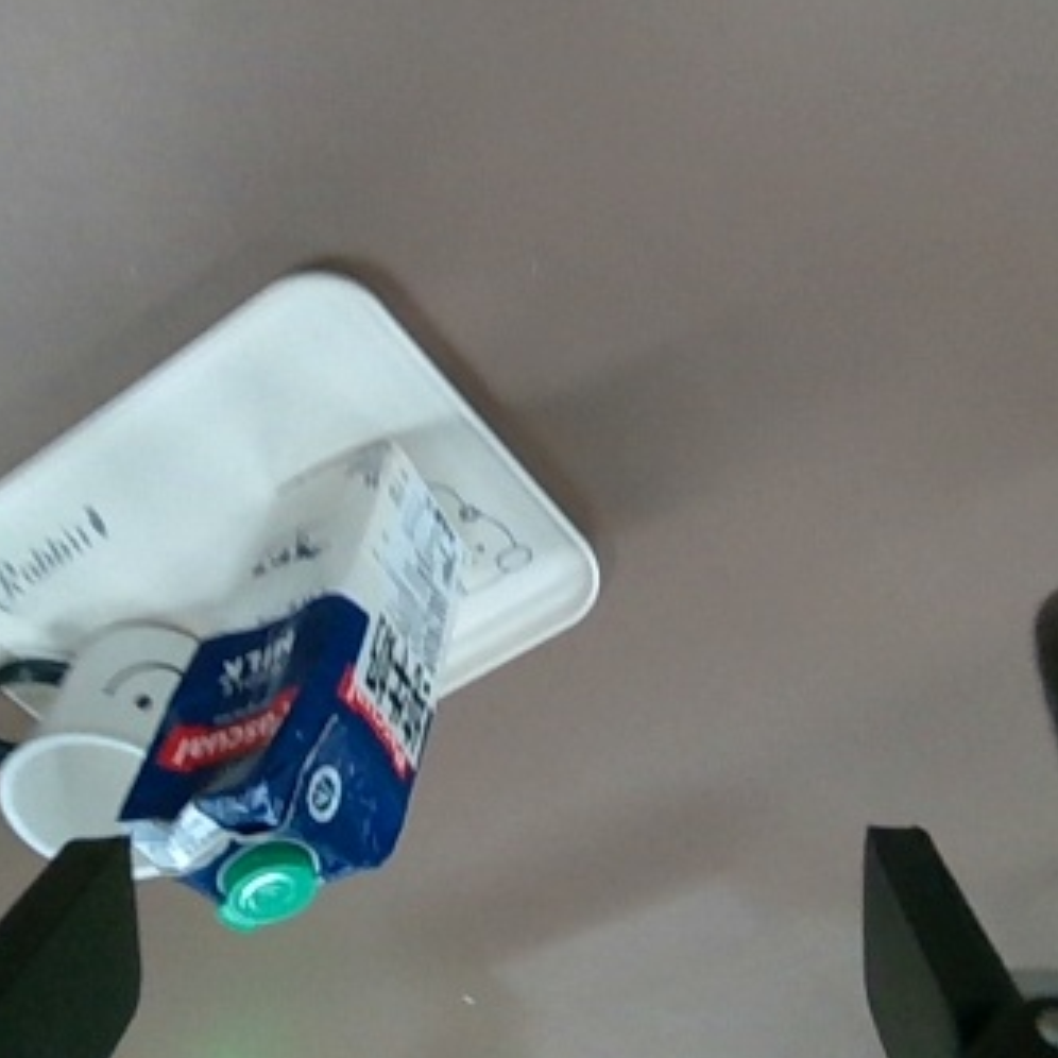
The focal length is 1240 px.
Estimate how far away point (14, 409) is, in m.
0.574
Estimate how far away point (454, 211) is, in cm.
52.0
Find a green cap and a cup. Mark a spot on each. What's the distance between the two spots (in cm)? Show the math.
Green cap: pixel (272, 874), depth ≈ 41.6 cm
Cup: pixel (58, 785), depth ≈ 59.3 cm
Gap in the image plane ≈ 15.0 cm
Depth gap = 59.3 - 41.6 = 17.7 cm
Distance = sqrt(gap in the image plane^2 + depth gap^2) = sqrt(15.0^2 + 17.7^2) = 23.2 cm
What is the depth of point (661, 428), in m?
0.569
